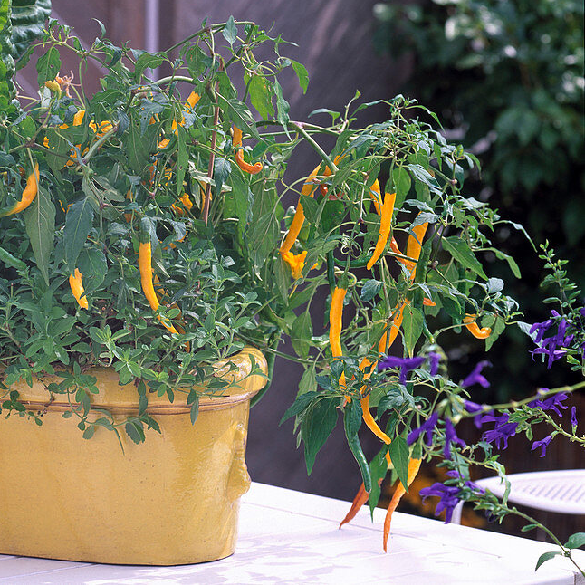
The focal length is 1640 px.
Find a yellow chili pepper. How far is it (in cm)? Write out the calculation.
Pixel: (398, 497)
Edge pixels: (385, 551), (415, 458)
Span in the image = √((415 − 385)² + (551 − 458)²) = 98 px
True span ≈ 10.0 cm
Depth = focal length × true span / span in the image = 1640 × 10.0 / 98 = 167.3 cm
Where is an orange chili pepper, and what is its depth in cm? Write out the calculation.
Pixel: (337, 327)
Edge pixels: (336, 286), (348, 399)
Span in the image = √((348 − 336)² + (399 − 286)²) = 114 px
True span ≈ 11.4 cm
Depth = focal length × true span / span in the image = 1640 × 11.4 / 114 = 164.0 cm
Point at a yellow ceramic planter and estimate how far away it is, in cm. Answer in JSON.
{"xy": [26, 465], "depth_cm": 165.6}
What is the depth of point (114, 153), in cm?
161.4
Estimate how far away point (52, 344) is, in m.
1.560
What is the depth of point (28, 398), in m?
1.632
